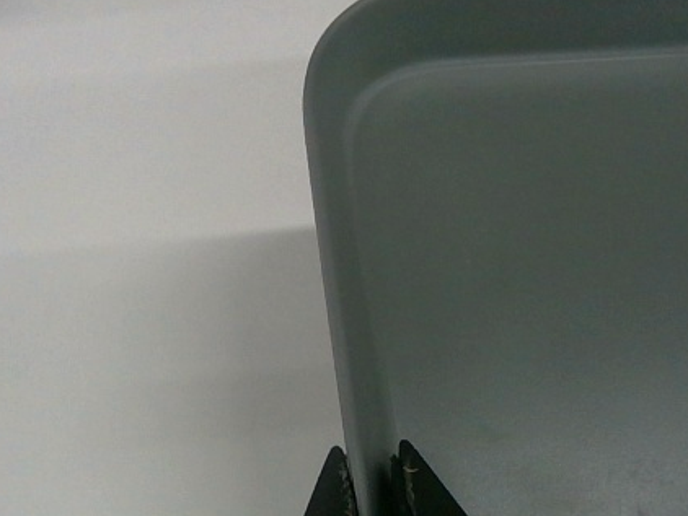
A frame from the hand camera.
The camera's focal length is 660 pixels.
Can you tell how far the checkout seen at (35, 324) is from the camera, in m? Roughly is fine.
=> 0.21 m
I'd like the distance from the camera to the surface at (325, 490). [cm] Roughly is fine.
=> 8 cm
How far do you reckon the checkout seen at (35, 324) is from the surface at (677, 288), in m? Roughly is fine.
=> 0.18 m
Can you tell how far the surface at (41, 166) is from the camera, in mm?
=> 245 mm
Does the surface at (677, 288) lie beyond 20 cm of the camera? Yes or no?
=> no
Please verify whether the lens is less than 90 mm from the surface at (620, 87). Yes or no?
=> no
